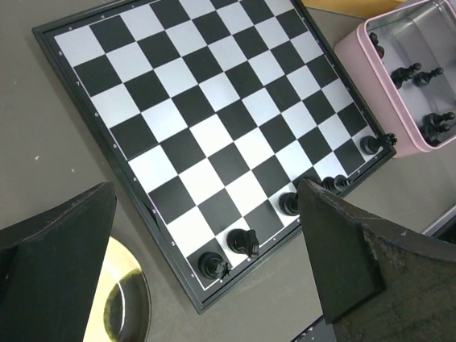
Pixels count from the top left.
For a person standing where the camera is and facing the same way, which hand, left or right, is farther from the black chessman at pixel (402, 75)? Left.
In an image editor, if I drag the gripper horizontally until it overlaps the black chessman, which direction, left or right, do I drag? Right.
